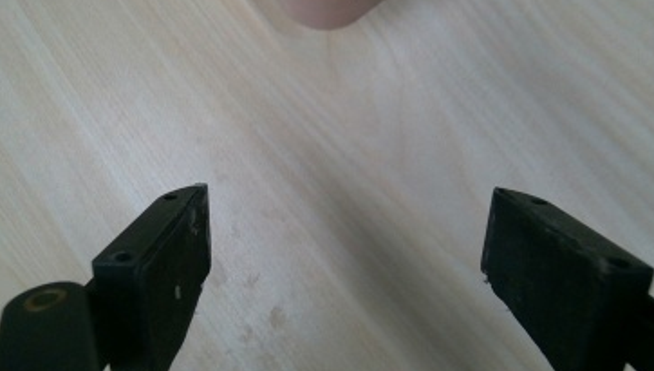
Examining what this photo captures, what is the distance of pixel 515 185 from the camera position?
14.3 cm

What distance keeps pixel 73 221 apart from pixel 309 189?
101 mm

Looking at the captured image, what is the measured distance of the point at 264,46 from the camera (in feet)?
0.505

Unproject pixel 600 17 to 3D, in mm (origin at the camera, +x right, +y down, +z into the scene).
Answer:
(97, -60, 143)

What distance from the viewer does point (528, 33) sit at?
145 millimetres

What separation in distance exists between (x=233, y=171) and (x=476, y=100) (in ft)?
0.312

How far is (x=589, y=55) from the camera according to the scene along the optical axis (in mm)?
143

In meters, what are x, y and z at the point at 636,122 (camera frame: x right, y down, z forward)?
(0.107, -0.022, 0.140)

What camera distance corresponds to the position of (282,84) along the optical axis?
153 mm

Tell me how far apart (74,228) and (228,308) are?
74mm

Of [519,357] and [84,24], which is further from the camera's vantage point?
[84,24]

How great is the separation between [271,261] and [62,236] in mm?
91

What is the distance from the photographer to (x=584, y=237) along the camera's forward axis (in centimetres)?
6.8

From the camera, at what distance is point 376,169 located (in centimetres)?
14.8

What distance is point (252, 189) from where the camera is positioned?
0.500 ft

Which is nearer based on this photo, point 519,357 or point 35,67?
point 519,357

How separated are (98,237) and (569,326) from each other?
163 mm

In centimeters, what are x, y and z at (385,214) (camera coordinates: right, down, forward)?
(2.2, 1.1, 14.7)

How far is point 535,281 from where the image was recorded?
7.5 centimetres

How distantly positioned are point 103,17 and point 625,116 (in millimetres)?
206
